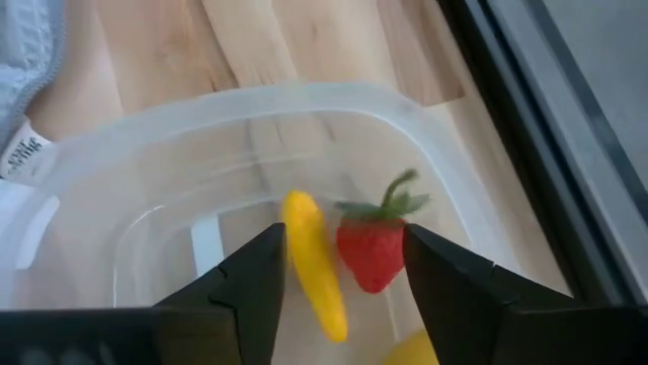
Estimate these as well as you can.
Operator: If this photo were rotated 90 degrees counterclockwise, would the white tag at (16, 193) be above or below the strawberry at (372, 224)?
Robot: below
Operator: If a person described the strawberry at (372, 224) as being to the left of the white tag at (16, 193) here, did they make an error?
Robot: yes
